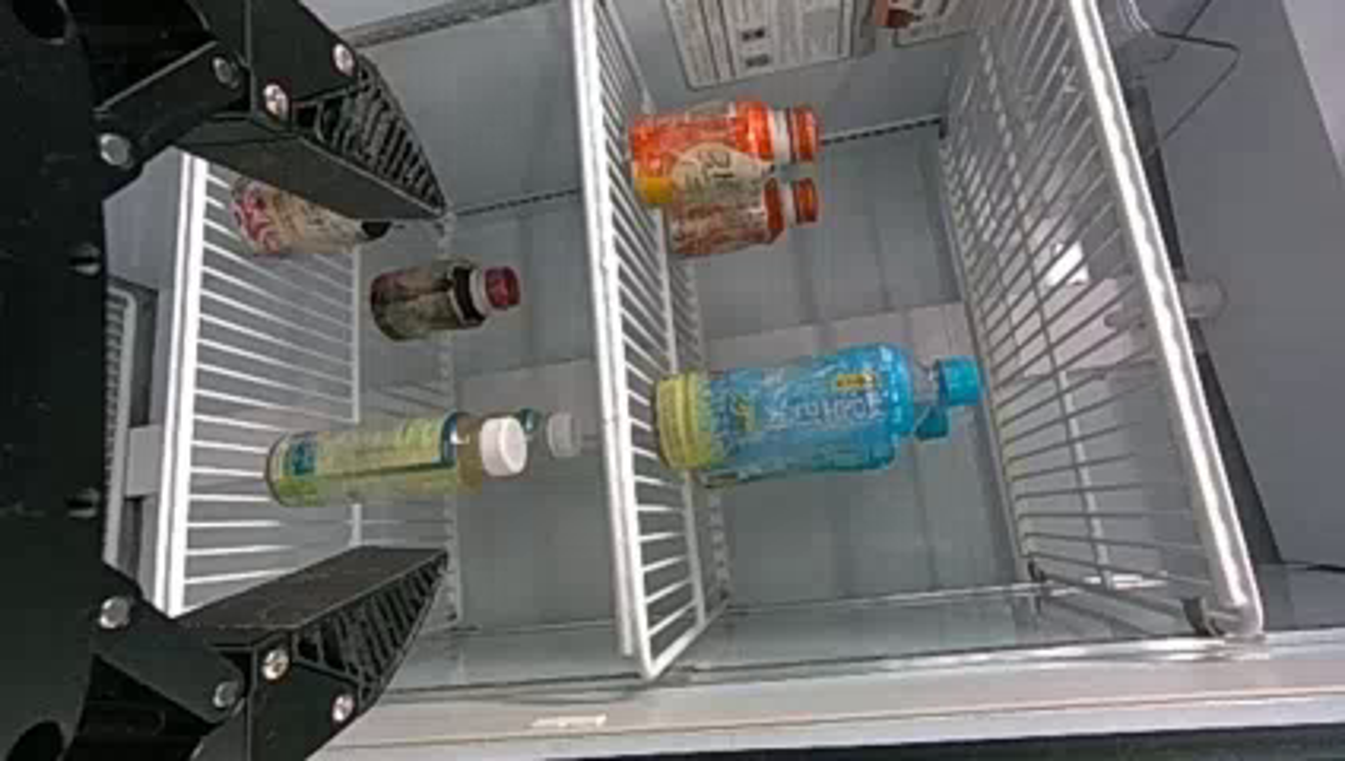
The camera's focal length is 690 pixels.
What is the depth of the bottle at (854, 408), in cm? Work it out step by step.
Physical size ≈ 20.2 cm
Edges: (662, 437), (979, 391)
Size in pixels = √((979 − 662)² + (437 − 391)²) = 320 px
Distance from the camera = focal length × physical size / size in pixels = 690 × 20.2 / 320 = 43.6 cm
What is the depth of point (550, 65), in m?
0.565
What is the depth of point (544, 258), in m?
0.774
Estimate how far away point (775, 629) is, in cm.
52.2
